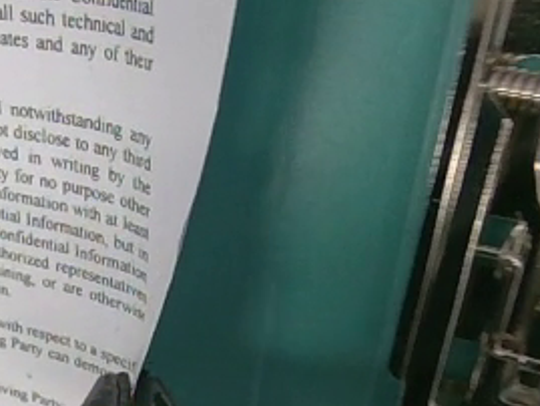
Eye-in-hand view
The spot at (249, 5) is how far from the camera? No need to be exact. Answer in a sentence.

The depth of the spot at (249, 5) is 0.13 m.

Say how far the spot at (217, 318) is from the spot at (388, 296). No need to be exact. Answer in a sentence.

The actual distance between the spot at (217, 318) and the spot at (388, 296) is close to 0.03 m.

Could you estimate how far the spot at (217, 318) is from the camera? No need to be exact. Answer in a sentence.

The spot at (217, 318) lies at roughly 0.15 m from the camera.

